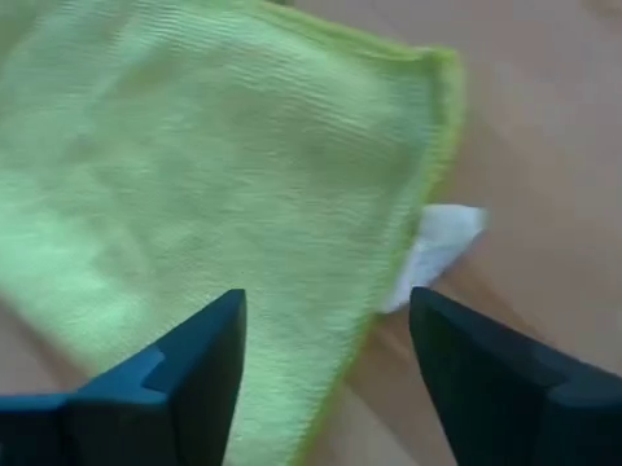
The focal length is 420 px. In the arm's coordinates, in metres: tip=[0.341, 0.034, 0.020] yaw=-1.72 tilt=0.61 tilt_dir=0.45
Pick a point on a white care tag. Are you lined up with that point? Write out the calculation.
White care tag: at (433, 253)
Going straight down, the gripper lands at: (358, 304)
Gap right in the image ≈ 0.023 m
Gap up in the image ≈ 0.017 m
Image right, in the arm's axes = (cos(yaw), sin(yaw)) = (cos(-1.72), sin(-1.72)) = (-0.149, -0.989)
Image up, in the arm's axes = (-sin(yaw), cos(yaw)) = (0.989, -0.149)
Move = gap right · image right + gap up · image up = 0.023 · (-0.149, -0.989) + 0.017 · (0.989, -0.149) = (0.013, -0.025) m
Target = tip + move = (0.341, 0.034) + (0.013, -0.025) = (0.354, 0.009) m
Length of the move = √(0.013² + (-0.025)²) = 0.028 m
Lined up (within 0.02 m)? 0.028 ≥ 0.02, so no
